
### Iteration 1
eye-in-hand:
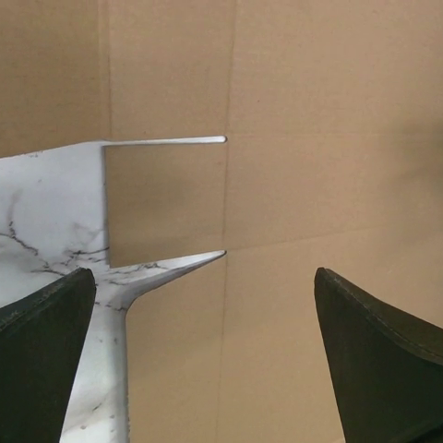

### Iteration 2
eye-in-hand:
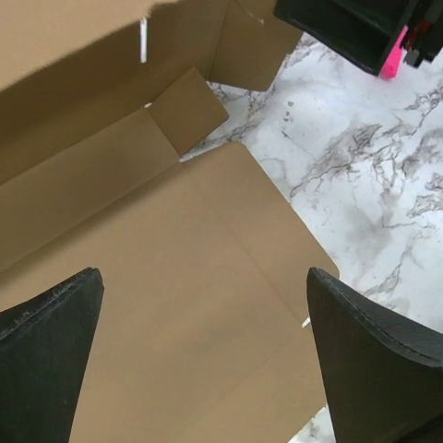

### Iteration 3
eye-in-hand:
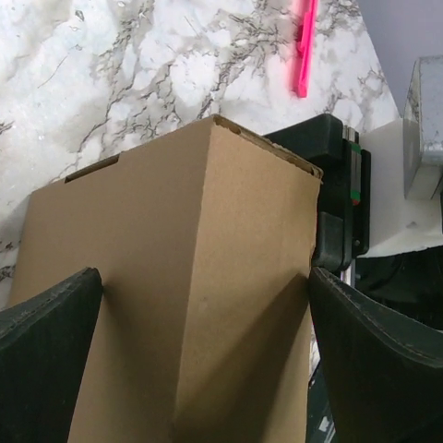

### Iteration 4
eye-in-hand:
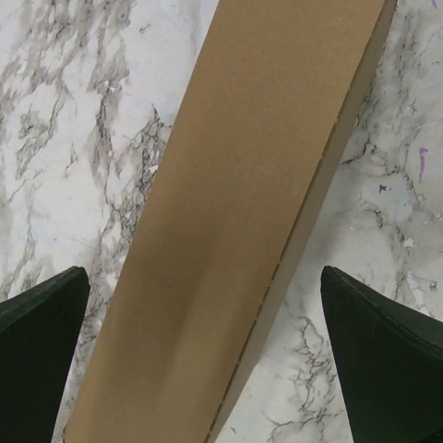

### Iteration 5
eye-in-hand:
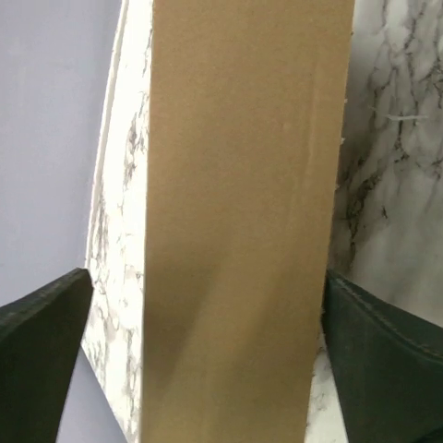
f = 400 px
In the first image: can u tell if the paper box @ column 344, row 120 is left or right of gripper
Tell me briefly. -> right
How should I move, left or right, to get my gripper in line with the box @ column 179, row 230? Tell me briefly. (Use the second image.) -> I'd say left.
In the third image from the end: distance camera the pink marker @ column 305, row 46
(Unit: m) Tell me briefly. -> It's roughly 0.478 metres from the lens.
